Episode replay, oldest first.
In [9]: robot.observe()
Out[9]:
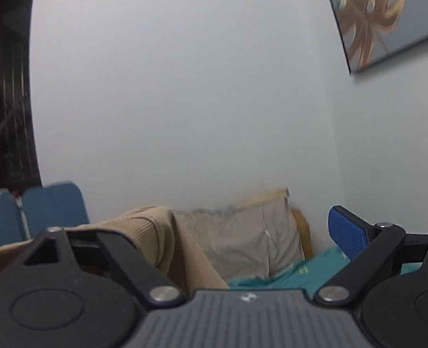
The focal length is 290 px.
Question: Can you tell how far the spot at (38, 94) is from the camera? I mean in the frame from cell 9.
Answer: roughly 1303 millimeters

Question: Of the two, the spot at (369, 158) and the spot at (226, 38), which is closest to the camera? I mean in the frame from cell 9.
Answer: the spot at (369, 158)

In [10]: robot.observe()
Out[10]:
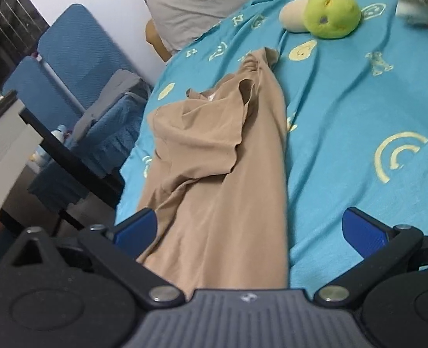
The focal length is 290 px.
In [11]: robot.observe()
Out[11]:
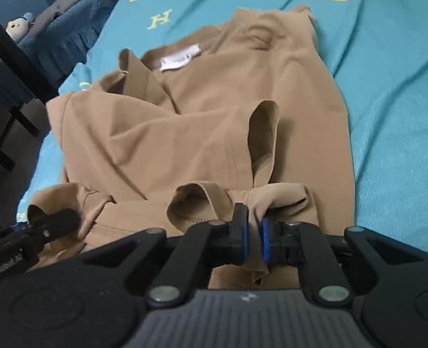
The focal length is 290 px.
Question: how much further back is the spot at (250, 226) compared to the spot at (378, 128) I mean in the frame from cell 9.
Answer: roughly 227 millimeters

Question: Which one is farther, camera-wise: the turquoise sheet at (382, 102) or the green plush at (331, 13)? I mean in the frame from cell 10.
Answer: the green plush

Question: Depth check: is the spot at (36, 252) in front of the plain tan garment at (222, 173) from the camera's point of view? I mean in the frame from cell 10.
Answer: yes

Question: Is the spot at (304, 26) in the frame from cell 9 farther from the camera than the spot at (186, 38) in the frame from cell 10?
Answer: yes

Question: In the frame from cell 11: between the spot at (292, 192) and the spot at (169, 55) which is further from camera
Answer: the spot at (169, 55)

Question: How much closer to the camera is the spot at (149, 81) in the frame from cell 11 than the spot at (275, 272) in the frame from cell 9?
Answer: 853 millimeters

